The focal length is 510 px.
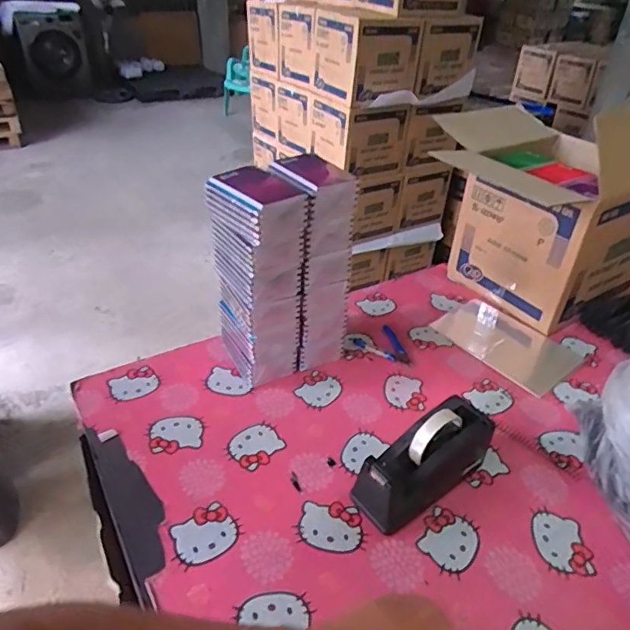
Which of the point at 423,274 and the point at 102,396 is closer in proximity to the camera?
the point at 102,396

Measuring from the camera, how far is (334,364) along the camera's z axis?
952 millimetres

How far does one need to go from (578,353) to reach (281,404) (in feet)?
2.01

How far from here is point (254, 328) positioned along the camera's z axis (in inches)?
32.35

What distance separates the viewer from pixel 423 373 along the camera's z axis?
936 mm

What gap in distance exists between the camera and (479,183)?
1077 mm

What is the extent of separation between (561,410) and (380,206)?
167.0 centimetres

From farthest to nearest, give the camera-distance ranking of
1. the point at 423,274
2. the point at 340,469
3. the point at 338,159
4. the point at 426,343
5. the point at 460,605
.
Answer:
the point at 338,159
the point at 423,274
the point at 426,343
the point at 340,469
the point at 460,605

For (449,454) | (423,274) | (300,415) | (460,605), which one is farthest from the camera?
(423,274)

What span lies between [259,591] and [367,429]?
298mm

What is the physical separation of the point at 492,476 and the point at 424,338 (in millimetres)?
337

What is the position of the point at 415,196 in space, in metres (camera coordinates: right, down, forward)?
(0.496, -0.587, 2.518)

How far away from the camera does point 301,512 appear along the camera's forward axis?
695 millimetres

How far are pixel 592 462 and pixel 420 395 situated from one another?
27.4cm

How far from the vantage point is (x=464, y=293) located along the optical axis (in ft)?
3.85

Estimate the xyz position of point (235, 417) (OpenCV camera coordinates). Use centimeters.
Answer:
(-13.0, 16.7, 83.4)

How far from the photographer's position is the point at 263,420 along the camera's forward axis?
0.83 metres

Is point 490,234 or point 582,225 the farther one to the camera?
point 490,234

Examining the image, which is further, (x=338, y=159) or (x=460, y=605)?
(x=338, y=159)

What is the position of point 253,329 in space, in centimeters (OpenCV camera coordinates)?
(-9.9, 2.3, 82.2)

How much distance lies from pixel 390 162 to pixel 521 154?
4.304ft

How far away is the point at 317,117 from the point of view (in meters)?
2.40

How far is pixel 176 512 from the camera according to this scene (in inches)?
27.11
